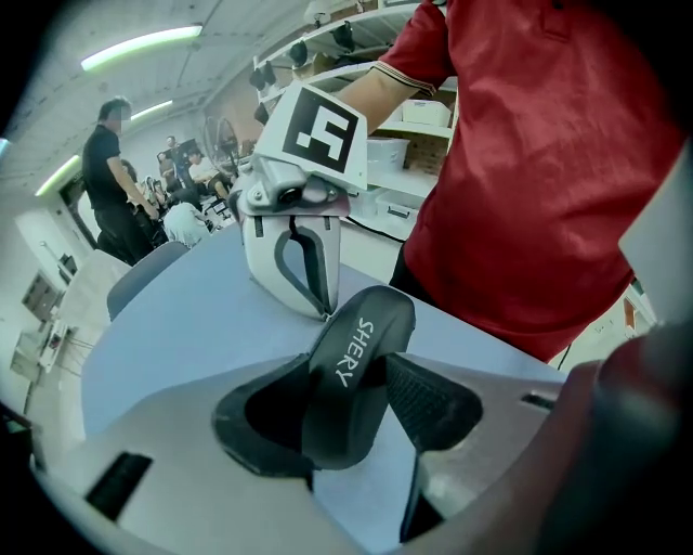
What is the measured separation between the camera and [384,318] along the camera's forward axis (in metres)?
0.12

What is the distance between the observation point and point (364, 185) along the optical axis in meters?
0.14

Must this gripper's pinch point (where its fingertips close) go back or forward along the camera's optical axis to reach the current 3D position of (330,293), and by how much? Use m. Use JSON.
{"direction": "forward", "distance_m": 0.052}

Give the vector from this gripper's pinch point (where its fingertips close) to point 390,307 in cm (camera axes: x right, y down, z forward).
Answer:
(2.3, -2.8, 1.1)

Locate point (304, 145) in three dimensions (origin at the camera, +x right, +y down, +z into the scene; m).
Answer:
(-0.032, -0.091, 0.097)

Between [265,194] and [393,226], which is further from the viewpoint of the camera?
[393,226]

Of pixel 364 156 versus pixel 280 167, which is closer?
pixel 280 167

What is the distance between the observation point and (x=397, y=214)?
1.17 meters

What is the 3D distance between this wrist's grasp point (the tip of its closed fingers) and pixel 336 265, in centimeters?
8.5

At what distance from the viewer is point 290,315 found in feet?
0.66

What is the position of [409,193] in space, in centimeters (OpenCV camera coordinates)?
(42.8, -57.2, 105.7)

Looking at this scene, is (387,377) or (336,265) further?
(336,265)

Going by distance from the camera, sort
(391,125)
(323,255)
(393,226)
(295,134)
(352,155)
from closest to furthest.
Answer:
(295,134)
(352,155)
(323,255)
(391,125)
(393,226)

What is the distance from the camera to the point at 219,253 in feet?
0.96

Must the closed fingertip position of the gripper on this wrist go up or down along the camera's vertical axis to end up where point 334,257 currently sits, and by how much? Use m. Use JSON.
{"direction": "up", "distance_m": 0.070}

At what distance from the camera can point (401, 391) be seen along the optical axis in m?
0.08

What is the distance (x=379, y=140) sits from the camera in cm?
102.8

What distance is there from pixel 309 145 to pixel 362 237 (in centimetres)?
147.2

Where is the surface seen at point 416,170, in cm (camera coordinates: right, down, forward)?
(65.1, -100.6, 137.9)

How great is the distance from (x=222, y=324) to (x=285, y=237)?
16.8 cm

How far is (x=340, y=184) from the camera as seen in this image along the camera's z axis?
5.50 inches

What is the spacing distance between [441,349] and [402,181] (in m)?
1.35

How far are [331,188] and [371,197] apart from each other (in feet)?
4.43

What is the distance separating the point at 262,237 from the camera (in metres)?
0.12

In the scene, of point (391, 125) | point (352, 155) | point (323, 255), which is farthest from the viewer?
point (391, 125)

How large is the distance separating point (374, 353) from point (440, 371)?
0.163 feet

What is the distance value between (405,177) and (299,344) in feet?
4.94
